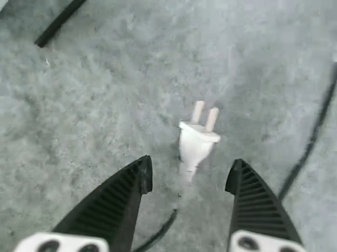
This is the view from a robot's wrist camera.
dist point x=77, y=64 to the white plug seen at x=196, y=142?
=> 80 mm
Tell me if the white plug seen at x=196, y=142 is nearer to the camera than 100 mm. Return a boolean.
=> False
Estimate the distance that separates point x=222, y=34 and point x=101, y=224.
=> 124 mm
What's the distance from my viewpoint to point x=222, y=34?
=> 146 mm
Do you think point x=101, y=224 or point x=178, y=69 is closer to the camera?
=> Point x=101, y=224
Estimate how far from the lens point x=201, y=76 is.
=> 149 mm
